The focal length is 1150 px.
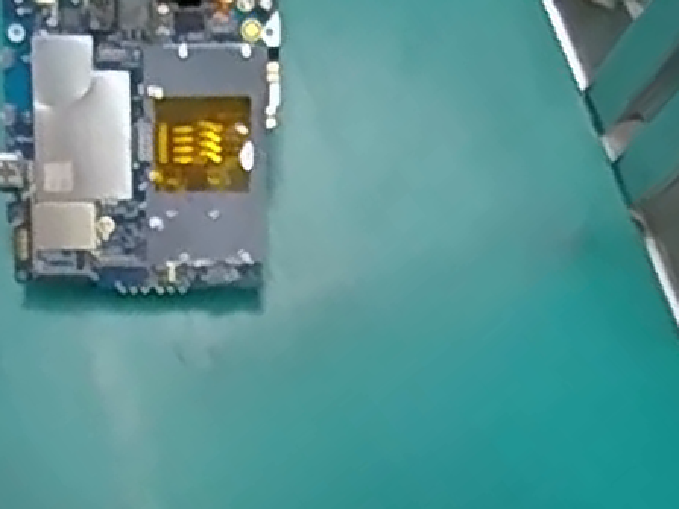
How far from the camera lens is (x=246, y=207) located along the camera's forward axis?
299 millimetres

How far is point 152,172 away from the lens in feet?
0.97

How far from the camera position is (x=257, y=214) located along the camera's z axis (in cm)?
30.1

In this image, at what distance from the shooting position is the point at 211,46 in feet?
0.95

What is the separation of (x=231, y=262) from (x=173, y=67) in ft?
0.18

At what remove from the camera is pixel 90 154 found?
0.966 feet

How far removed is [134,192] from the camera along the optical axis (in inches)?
11.65

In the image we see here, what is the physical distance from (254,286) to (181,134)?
0.05 metres

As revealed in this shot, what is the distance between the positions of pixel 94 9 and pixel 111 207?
5.1cm

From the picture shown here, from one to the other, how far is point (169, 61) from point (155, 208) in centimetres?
3.8

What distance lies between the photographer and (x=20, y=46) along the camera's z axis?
0.29 metres

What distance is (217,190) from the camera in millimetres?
296

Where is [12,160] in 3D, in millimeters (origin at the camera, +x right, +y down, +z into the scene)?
(-85, -25, 290)

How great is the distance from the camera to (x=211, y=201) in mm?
296

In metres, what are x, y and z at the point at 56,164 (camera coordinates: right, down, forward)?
(-0.075, -0.024, 0.294)

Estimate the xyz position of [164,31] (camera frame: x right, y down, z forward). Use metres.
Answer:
(-0.045, -0.057, 0.290)
